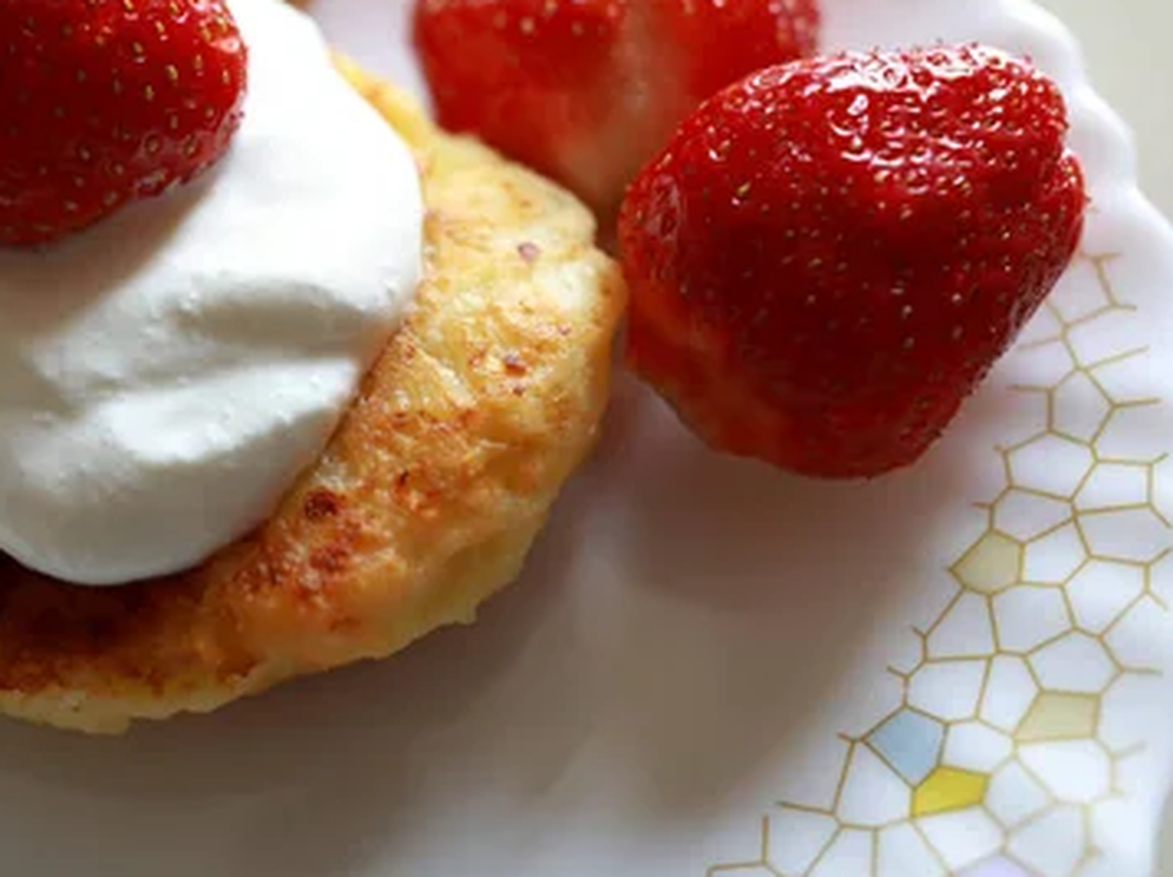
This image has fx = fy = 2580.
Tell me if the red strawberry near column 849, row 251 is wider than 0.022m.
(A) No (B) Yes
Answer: B
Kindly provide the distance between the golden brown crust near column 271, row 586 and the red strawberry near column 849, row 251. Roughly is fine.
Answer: 0.05m
